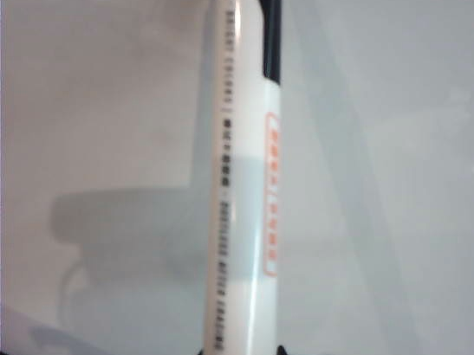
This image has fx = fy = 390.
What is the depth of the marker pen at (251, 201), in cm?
9.0
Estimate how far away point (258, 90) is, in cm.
8.6
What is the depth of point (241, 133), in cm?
8.4
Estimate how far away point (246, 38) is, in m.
0.087
